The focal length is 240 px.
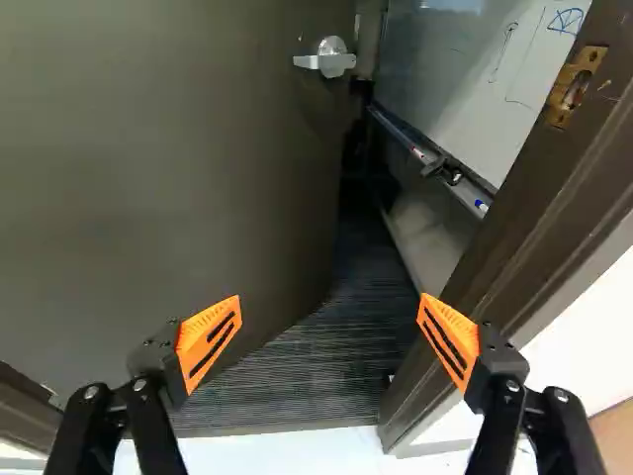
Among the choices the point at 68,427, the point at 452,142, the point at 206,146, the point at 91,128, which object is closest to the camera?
the point at 68,427

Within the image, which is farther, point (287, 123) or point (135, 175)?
point (287, 123)

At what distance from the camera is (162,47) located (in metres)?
0.381

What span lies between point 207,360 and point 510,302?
1.137ft

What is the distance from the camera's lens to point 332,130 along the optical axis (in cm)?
69.2

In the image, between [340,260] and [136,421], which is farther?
[340,260]

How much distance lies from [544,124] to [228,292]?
795 mm

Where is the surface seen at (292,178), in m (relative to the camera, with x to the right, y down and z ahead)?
(-0.095, -0.199, 0.691)

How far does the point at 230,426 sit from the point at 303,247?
68.7 cm

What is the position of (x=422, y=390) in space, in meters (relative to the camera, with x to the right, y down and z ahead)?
(0.221, 0.324, 0.528)

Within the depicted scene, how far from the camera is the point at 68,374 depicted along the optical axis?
0.567 metres

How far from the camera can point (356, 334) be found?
3.653 ft

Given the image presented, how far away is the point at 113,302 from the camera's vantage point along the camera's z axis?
0.549 m

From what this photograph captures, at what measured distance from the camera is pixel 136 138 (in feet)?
1.387

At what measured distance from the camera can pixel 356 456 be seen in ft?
2.625

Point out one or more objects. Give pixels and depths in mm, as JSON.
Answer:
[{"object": "whiteboard", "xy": [475, 80], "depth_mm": 773}, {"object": "brass strike plate", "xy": [577, 87], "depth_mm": 215}, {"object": "broad door panel", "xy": [159, 168], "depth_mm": 469}]

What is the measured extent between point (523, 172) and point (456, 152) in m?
0.723

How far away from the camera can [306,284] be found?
1.027 metres
